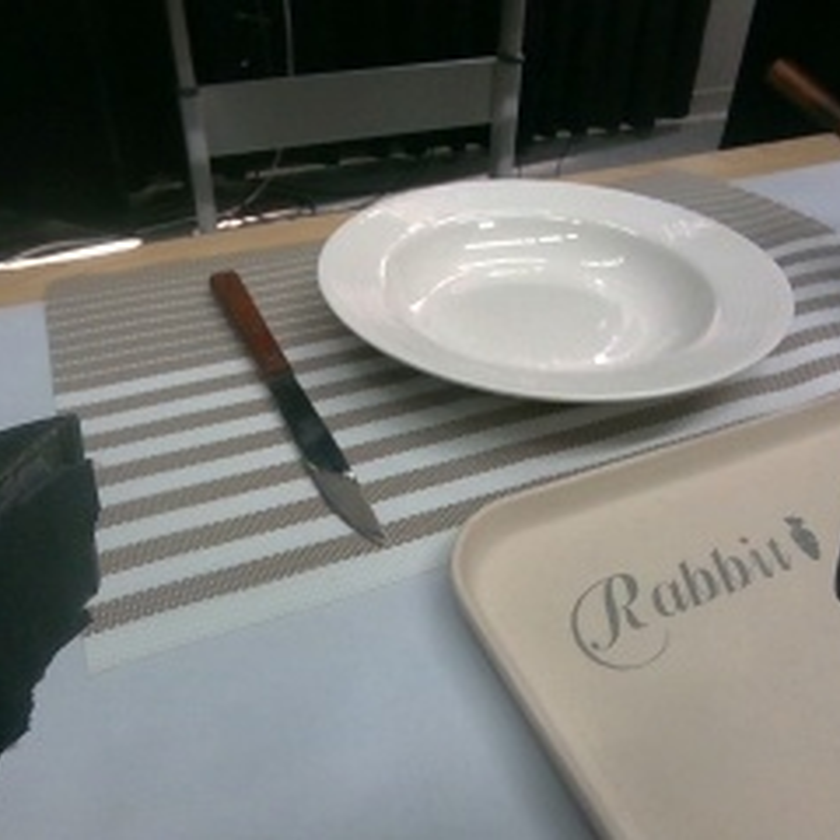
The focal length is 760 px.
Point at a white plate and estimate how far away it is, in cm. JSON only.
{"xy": [568, 292], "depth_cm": 39.0}
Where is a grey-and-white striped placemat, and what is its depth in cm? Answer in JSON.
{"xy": [229, 551], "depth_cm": 26.0}
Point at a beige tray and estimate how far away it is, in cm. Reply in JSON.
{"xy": [733, 726], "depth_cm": 20.6}
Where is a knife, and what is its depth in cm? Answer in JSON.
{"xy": [327, 463], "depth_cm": 29.3}
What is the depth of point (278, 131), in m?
1.73
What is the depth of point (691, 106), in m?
2.73
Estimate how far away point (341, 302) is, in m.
0.33
